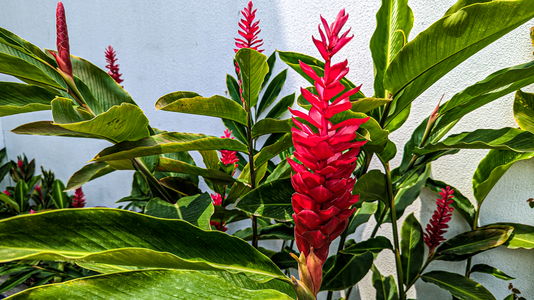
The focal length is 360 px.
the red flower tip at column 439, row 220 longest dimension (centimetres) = 14.1
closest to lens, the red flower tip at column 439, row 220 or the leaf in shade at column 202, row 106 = leaf in shade
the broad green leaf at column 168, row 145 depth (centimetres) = 52.9
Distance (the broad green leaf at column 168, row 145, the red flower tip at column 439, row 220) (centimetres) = 56.4
